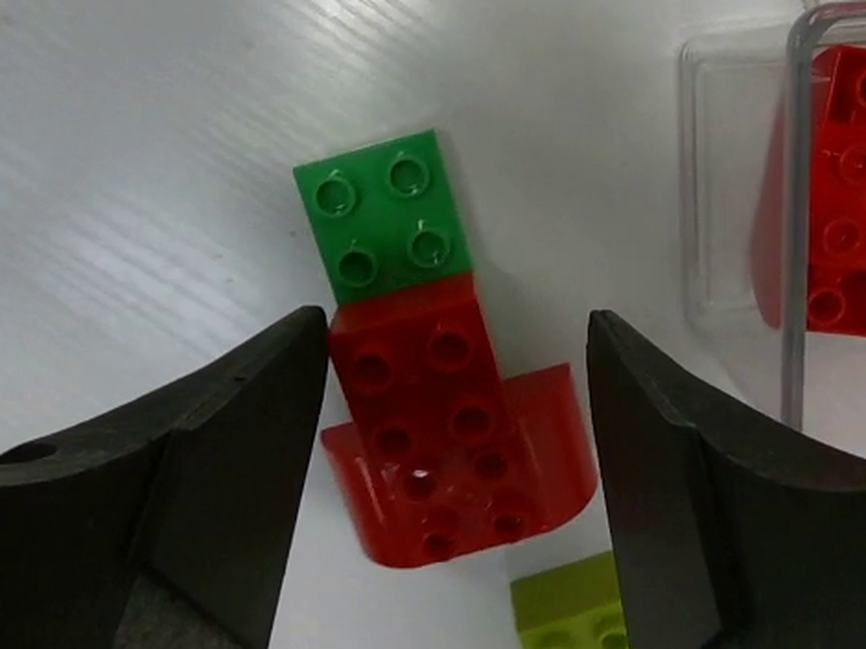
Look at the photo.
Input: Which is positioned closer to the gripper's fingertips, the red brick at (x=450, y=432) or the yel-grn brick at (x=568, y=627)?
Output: The red brick.
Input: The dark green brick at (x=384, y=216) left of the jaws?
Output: Yes.
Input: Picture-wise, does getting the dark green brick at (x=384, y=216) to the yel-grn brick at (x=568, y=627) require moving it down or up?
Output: Down.
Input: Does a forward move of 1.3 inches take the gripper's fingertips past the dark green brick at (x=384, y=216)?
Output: Yes.
